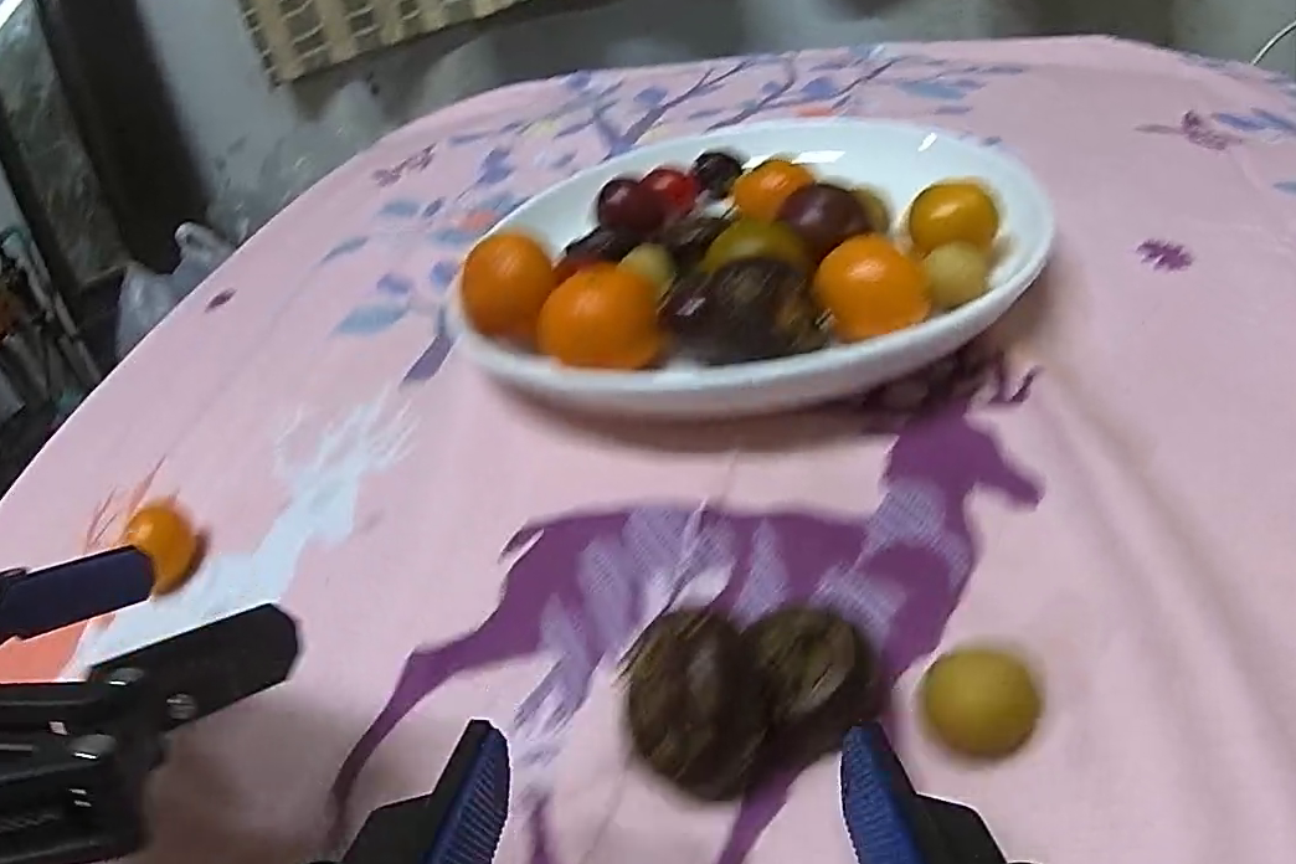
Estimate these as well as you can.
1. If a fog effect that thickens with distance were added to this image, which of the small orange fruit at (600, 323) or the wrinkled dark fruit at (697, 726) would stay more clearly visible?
the wrinkled dark fruit
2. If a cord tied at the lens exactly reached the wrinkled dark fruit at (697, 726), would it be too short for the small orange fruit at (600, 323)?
yes
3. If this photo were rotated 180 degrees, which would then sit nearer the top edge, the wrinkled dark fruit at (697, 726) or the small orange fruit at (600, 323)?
the wrinkled dark fruit
